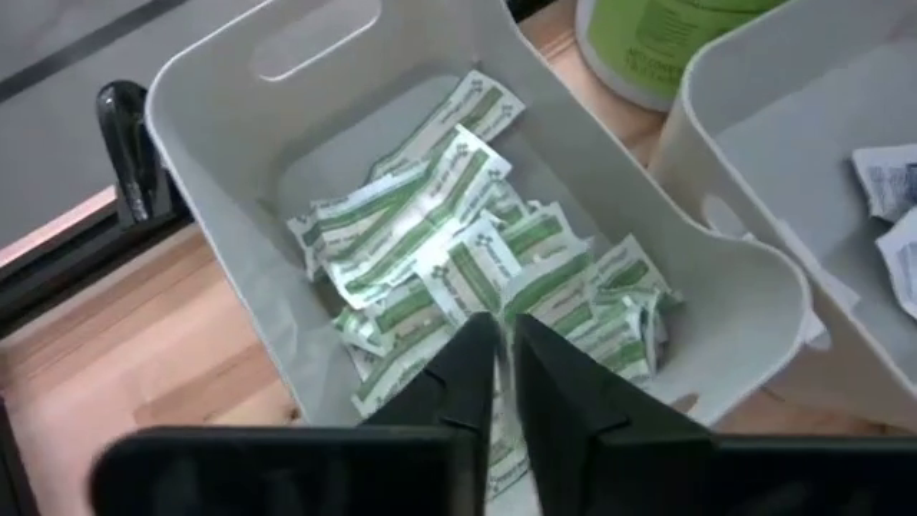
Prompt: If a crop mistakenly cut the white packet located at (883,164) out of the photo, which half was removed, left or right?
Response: right

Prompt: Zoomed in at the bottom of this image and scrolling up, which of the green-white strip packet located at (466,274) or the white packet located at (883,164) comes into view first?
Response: the green-white strip packet

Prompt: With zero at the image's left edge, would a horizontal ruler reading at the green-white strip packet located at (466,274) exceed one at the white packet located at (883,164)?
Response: no

